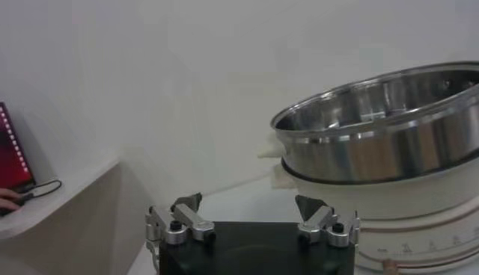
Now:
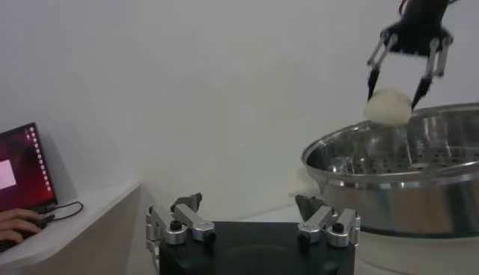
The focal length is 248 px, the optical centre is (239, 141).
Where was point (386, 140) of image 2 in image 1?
[355, 106]
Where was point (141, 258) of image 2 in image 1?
[126, 233]
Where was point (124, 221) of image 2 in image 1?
[107, 198]
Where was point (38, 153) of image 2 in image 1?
[10, 134]
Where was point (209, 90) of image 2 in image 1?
[185, 64]
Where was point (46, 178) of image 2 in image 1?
[21, 159]
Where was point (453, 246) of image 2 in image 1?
[401, 188]
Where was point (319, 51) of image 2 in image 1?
[294, 22]
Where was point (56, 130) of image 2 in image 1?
[28, 109]
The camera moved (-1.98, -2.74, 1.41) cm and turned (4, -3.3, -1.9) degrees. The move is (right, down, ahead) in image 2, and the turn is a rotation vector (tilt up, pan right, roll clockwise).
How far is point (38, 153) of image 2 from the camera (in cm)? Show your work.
Same point in image 1: (10, 134)
Lens distortion: small
With the camera's turn undone = (10, 134) rotated by (-4, 3.3, 1.9) degrees = (35, 144)
Shift in y = 144 − 153 = -9 px, too small to triangulate
Depth by eye ≈ 70.6 cm
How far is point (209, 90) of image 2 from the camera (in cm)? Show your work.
Same point in image 1: (185, 64)
Lens distortion: small
With the camera's turn undone = (185, 64) rotated by (-4, 3.3, 1.9) degrees = (203, 82)
Shift in y = 82 − 90 = -8 px, too small to triangulate
Depth by eye ≈ 68.0 cm
